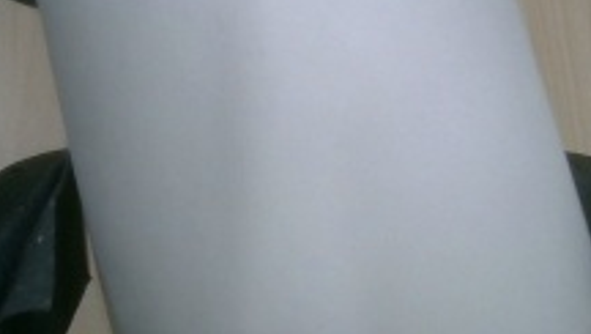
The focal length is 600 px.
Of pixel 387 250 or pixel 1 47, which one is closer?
pixel 387 250

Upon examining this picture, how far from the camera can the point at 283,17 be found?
6.4 centimetres

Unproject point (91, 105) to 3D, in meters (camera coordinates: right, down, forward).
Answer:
(-0.025, -0.007, 0.070)

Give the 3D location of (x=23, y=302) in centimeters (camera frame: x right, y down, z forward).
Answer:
(-3.2, 1.6, 6.9)

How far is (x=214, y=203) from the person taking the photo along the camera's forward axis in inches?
2.50

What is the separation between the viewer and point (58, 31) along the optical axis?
0.072 meters

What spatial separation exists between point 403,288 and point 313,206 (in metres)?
0.013

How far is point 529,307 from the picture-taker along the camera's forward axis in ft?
0.216

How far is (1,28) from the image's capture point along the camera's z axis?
0.199 m

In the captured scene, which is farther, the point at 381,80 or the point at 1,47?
the point at 1,47

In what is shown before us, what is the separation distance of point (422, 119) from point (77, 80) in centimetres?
4.1

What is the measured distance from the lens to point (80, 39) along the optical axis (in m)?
0.070

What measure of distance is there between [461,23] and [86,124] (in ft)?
0.150

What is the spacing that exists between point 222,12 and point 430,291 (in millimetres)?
37

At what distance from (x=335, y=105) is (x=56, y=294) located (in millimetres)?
42

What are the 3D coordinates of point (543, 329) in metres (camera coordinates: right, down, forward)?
(0.026, 0.017, 0.066)

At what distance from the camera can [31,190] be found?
0.079 meters

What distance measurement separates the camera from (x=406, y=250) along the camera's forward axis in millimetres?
63

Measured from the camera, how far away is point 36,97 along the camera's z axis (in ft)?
0.639

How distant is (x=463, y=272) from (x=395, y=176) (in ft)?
0.040
